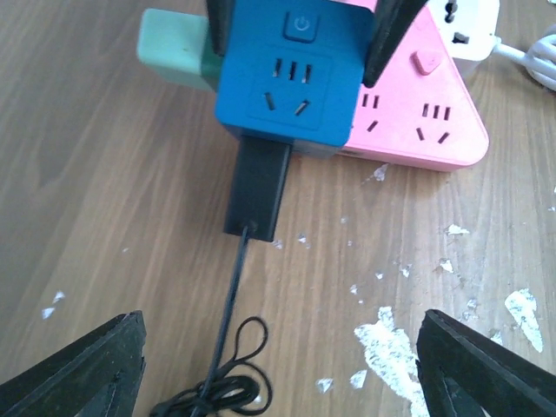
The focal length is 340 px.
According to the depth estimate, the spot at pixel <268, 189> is 6.4 in from the camera.
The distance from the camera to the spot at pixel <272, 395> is 7.0 in.
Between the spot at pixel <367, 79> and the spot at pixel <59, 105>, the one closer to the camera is the spot at pixel <367, 79>.
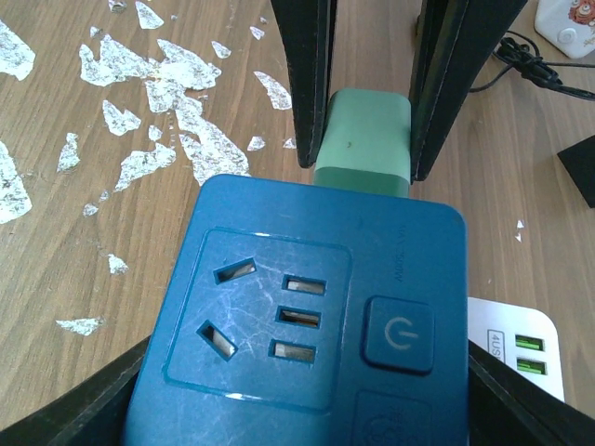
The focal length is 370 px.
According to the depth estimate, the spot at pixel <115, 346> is 5.2 in from the camera.
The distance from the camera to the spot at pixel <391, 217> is 3.0 in.
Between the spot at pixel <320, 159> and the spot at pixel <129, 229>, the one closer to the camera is the spot at pixel <320, 159>.
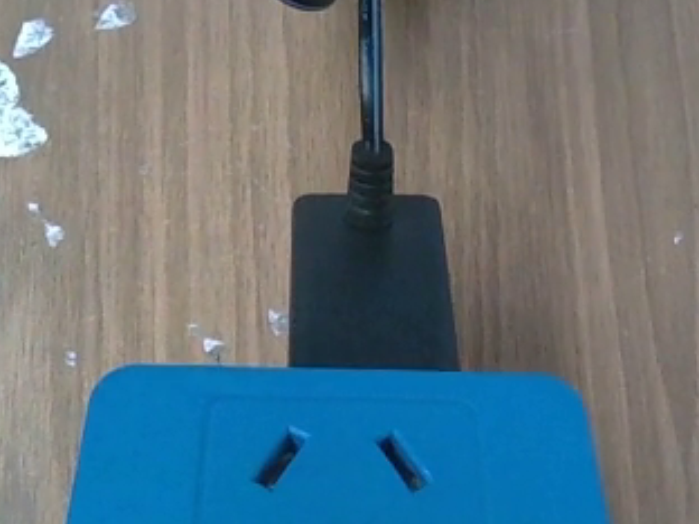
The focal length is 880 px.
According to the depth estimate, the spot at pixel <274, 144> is 7.9 in from the camera.
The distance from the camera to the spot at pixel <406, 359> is 5.1 in.
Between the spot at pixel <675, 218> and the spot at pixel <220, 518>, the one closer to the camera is the spot at pixel <220, 518>.
